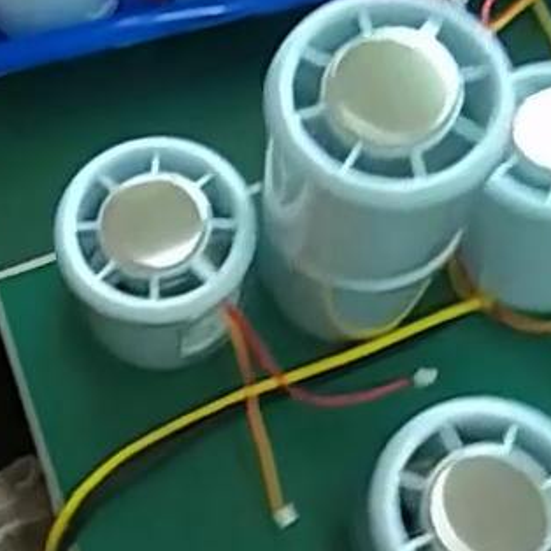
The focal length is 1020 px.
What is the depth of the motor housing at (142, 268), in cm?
31.4
